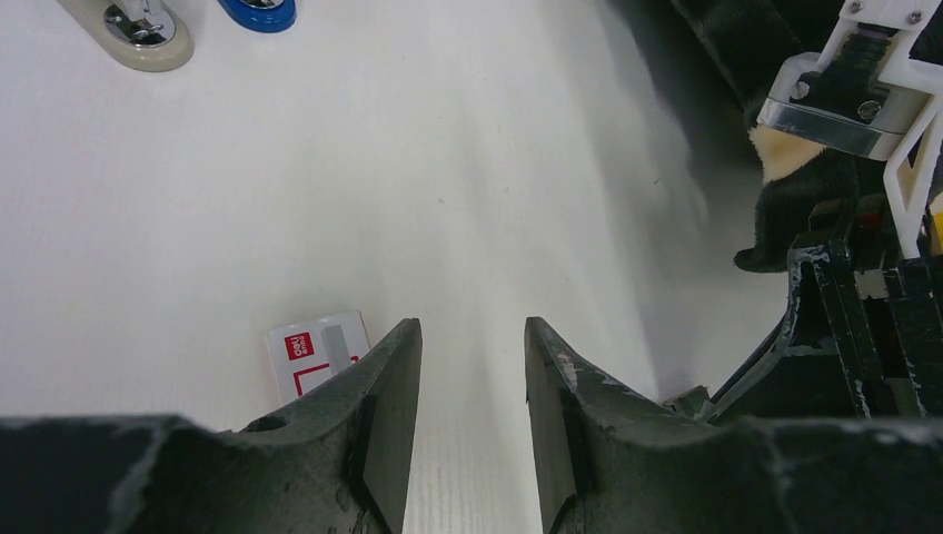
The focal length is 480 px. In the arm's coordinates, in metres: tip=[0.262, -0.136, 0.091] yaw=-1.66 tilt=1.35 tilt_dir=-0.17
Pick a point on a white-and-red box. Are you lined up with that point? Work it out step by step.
White-and-red box: pixel (316, 347)
Spot straight below the gripper: (408, 384)
Error right in the image ~ -0.043 m
Error up in the image ~ 0.010 m
Image right, in the arm's axes = (cos(yaw), sin(yaw)) = (cos(-1.66), sin(-1.66)) = (-0.089, -0.996)
Image up, in the arm's axes = (-sin(yaw), cos(yaw)) = (0.996, -0.089)
Move = error right * image right + error up * image up = -0.043 * (-0.089, -0.996) + 0.010 * (0.996, -0.089) = (0.014, 0.042) m
Target = tip + move = (0.262, -0.136) + (0.014, 0.042) = (0.276, -0.094) m
Distance to move = sqrt(0.014**2 + 0.042**2) = 0.044 m
Lined up (within 0.02 m)? 0.044 >= 0.02, so no
